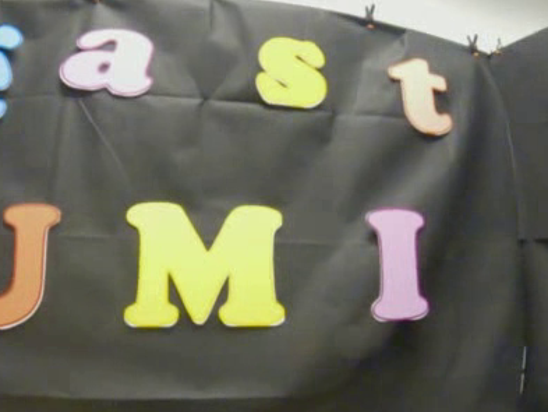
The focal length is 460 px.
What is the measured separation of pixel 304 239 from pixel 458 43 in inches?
40.04

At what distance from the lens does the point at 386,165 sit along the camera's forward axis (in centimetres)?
117.4

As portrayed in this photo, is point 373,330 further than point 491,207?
No

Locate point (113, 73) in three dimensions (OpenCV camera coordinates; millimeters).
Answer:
(-390, -412, 1090)

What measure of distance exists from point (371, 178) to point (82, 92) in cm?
75.8

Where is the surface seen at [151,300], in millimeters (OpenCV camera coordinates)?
(-255, 222, 906)

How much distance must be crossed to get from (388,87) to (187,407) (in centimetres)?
110.1

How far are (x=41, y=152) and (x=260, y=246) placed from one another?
0.569m

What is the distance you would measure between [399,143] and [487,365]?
70.8 centimetres

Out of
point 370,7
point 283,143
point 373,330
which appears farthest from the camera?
point 370,7

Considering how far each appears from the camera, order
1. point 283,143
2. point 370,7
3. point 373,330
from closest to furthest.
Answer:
point 373,330, point 283,143, point 370,7

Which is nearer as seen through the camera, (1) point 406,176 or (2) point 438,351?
(2) point 438,351

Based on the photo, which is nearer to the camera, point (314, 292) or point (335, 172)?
point (314, 292)

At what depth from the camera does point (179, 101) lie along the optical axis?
3.623 feet

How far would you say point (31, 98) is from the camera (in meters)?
1.011

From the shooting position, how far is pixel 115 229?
3.126ft

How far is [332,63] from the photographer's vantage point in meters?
1.268

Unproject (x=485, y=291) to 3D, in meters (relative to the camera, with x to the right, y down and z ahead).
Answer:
(0.571, 0.226, 1.111)

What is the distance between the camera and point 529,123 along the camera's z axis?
3.991 ft

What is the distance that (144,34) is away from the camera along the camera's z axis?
45.68 inches

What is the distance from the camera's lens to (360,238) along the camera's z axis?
1078 mm

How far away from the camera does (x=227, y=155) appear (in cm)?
109.3

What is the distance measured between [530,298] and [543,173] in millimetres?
398
